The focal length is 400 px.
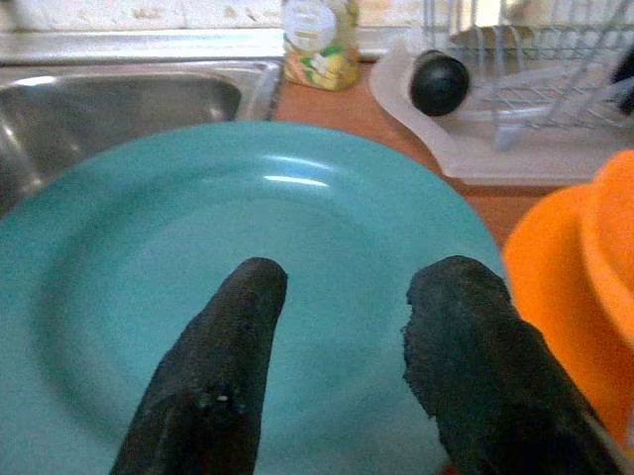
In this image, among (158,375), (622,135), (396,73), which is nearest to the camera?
(158,375)

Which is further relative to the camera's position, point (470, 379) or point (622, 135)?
point (622, 135)

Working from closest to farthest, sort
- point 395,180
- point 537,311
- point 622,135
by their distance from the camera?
point 537,311
point 395,180
point 622,135

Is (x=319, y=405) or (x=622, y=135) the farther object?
(x=622, y=135)

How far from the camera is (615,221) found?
0.523 ft

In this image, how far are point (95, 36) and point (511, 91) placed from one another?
52.0cm

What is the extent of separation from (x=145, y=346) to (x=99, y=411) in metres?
0.031

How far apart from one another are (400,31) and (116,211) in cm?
42.1

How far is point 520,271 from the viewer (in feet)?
0.631

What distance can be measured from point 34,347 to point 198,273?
7.3cm

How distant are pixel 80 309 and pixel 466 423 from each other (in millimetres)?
173

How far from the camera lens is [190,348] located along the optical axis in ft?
0.223

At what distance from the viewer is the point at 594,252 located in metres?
0.137

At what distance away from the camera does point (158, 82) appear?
47.4cm

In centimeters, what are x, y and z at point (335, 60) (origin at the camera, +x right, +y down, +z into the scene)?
(2.0, -17.6, 40.5)

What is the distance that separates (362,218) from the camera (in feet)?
0.749

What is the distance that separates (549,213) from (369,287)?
11.6 cm

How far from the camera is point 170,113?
0.490m

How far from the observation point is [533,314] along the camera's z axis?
175mm

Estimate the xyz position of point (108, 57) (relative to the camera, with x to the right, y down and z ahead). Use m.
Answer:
(-0.268, -0.226, 0.512)

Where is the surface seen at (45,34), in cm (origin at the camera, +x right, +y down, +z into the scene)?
(-36.6, -26.8, 53.6)

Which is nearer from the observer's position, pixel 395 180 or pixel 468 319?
pixel 468 319

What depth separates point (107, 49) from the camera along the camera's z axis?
0.516m
